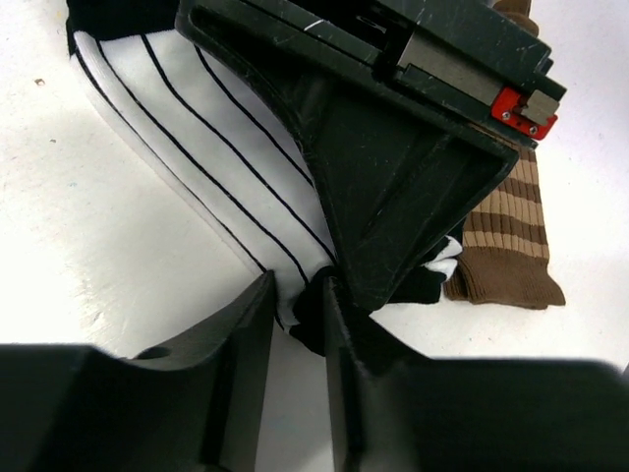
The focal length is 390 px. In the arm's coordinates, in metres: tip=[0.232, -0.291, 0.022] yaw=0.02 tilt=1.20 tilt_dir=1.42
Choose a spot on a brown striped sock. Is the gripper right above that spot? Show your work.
Brown striped sock: at (503, 261)
Spot straight below the gripper: (292, 286)
Gap right in the picture ≈ 0.117 m
Gap up in the picture ≈ 0.022 m
Picture right, in the arm's axes = (cos(yaw), sin(yaw)) = (cos(0.02), sin(0.02)) = (1.000, 0.020)
Picture up, in the arm's axes = (-sin(yaw), cos(yaw)) = (-0.020, 1.000)
Move = gap right * picture right + gap up * picture up = 0.117 * (1.000, 0.020) + 0.022 * (-0.020, 1.000) = (0.117, 0.024) m
Goal = tip + move = (0.232, -0.291) + (0.117, 0.024) = (0.349, -0.267) m
Length of the move = sqrt(0.117^2 + 0.024^2) = 0.119 m
Lined up (within 0.02 m)? 0.119 >= 0.02, so no
